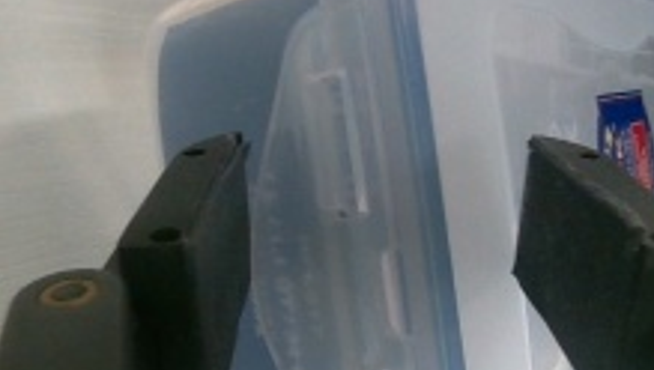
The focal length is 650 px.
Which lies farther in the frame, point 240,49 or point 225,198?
point 240,49

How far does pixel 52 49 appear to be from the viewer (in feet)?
0.545

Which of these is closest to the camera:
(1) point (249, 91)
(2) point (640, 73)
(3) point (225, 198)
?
(3) point (225, 198)

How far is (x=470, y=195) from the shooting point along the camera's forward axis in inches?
4.46

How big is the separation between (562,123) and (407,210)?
0.280ft

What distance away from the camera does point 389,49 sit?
0.099 metres

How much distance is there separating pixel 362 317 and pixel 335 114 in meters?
0.033

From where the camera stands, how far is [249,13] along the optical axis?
0.122 meters

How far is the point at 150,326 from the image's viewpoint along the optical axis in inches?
3.19

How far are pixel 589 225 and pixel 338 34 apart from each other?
4.8 cm

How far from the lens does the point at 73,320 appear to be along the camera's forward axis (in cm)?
6.9

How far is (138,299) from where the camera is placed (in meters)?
0.080

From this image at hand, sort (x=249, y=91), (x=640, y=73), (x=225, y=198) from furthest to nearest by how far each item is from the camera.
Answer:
(x=640, y=73)
(x=249, y=91)
(x=225, y=198)

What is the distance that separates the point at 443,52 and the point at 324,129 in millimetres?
26

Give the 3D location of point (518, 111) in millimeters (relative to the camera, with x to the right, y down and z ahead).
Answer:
(42, -16, 143)

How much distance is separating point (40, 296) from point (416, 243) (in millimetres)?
53

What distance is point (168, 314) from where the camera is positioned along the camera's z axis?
0.081 meters

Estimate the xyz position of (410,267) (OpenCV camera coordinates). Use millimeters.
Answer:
(13, 13, 99)

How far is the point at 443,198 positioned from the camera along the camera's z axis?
0.333 feet

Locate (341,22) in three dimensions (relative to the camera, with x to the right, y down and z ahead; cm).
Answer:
(0.2, -2.6, 10.3)

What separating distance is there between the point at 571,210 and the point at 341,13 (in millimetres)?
46

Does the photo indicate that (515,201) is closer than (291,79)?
No
